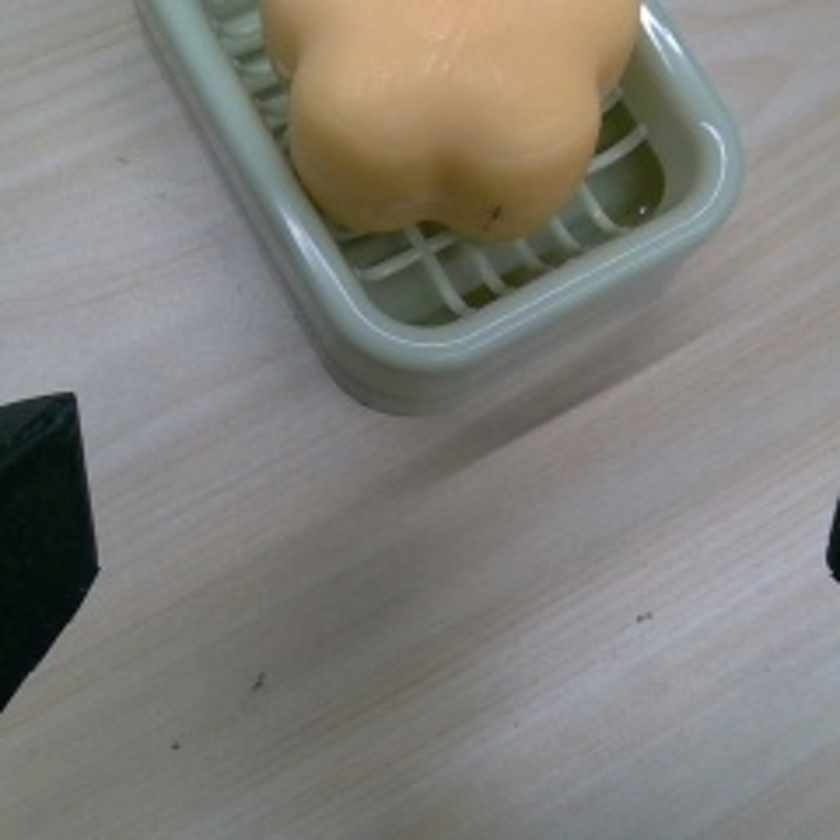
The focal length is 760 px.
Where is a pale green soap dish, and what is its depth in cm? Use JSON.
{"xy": [432, 306], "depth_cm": 14.4}
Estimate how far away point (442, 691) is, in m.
0.149
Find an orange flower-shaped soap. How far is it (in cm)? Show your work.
Location: (449, 89)
Opposite edges: (292, 120), (596, 120)
Apparent size = 596 - 292 = 304 px
Physical size ≈ 4.8 cm
Depth = focal length · physical size / apparent size = 760 · 4.8 / 304 = 12.0 cm
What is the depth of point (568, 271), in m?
0.131
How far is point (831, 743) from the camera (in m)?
0.152
